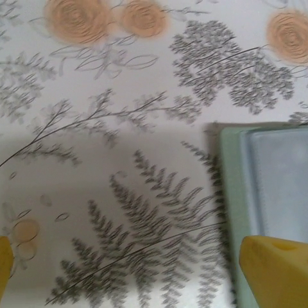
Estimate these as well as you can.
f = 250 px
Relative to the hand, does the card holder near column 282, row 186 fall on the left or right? right
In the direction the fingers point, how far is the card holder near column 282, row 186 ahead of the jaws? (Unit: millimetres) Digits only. 49
